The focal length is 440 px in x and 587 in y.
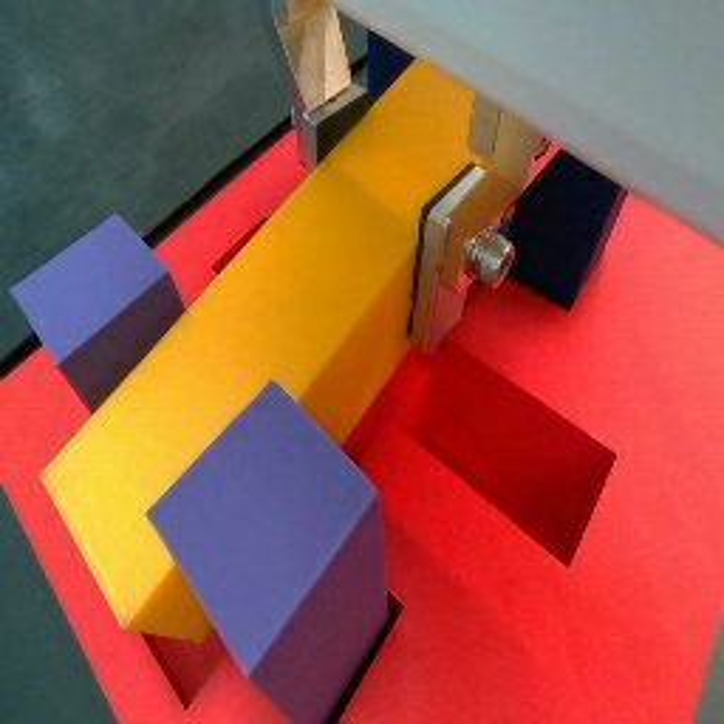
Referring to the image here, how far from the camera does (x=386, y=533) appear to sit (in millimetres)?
130

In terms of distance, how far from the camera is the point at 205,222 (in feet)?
0.71

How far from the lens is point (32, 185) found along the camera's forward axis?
27.0cm

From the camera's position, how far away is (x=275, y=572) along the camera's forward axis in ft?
0.24

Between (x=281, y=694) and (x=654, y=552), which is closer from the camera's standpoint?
(x=281, y=694)

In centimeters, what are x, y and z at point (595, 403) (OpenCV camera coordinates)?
(7.9, 0.9, 14.3)

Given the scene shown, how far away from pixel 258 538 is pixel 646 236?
18.0cm

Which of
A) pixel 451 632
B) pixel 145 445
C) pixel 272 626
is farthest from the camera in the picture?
pixel 451 632

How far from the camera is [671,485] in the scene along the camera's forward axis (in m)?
0.13

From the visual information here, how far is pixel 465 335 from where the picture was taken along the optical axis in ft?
0.54

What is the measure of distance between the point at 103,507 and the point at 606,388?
0.15 metres

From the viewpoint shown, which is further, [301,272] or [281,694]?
[301,272]

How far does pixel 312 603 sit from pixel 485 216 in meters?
0.08

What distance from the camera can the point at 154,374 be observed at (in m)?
0.10

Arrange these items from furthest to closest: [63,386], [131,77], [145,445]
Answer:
[131,77] > [63,386] > [145,445]

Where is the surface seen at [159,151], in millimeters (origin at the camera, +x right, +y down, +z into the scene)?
(-135, -112, 308)

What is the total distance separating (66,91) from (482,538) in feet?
1.05

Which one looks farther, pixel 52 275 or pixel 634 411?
pixel 634 411

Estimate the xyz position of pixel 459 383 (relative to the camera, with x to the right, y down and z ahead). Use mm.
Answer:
(41, 5, 170)

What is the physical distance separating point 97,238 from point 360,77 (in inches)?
13.02

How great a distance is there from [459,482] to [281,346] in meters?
0.07

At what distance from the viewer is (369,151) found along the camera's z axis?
0.421 feet

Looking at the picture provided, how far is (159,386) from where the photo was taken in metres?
0.10
